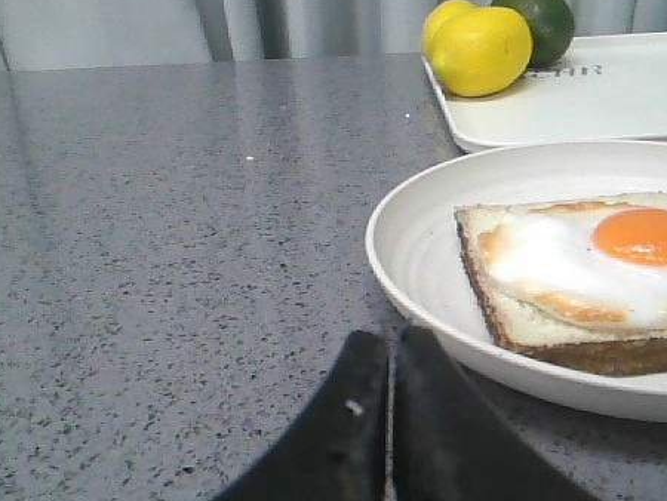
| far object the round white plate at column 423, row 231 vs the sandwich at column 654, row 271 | round white plate |
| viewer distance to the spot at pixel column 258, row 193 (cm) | 40 |
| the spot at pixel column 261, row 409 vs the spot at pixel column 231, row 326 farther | spot at pixel column 231, row 326 |
